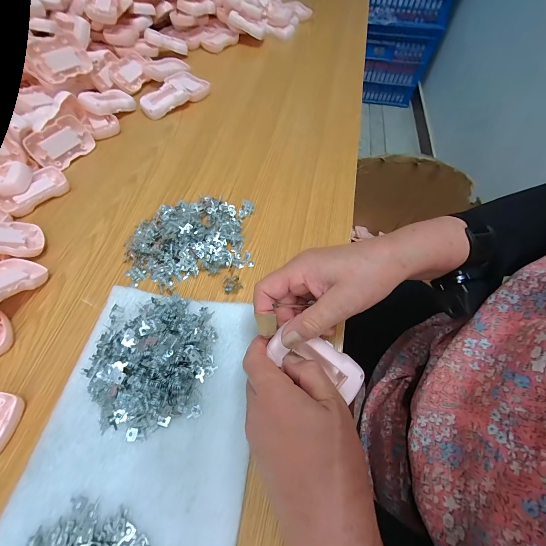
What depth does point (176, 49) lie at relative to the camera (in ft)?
1.969

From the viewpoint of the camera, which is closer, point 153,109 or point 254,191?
point 254,191

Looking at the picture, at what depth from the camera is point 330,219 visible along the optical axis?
384mm

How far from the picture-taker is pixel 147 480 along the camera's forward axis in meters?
0.227

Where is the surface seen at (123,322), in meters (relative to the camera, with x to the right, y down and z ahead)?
(-0.162, 0.053, 0.289)

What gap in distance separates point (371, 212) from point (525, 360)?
3.468 feet

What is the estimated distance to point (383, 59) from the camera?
1.515m

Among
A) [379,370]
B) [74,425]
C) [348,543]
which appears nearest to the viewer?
[348,543]

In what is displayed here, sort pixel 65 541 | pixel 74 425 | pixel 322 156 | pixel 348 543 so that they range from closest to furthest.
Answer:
pixel 348 543 < pixel 65 541 < pixel 74 425 < pixel 322 156

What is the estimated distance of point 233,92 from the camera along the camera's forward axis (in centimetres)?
59.2

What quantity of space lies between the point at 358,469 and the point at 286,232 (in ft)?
0.891

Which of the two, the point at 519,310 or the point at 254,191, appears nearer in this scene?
the point at 519,310

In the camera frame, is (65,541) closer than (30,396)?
Yes

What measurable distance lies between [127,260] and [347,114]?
1.627 ft

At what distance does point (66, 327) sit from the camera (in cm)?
30.1

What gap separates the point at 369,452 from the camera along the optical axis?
1.038 feet

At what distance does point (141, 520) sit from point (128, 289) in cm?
21.4

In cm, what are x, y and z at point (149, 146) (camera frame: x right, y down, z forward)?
(-21.6, -22.1, 46.6)

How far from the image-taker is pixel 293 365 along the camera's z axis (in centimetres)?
21.9

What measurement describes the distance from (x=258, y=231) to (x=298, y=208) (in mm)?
72

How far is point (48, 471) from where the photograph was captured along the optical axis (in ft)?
0.752

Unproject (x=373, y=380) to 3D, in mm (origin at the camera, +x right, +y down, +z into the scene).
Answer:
(141, 151, 376)

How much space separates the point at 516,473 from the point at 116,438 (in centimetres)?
31.0
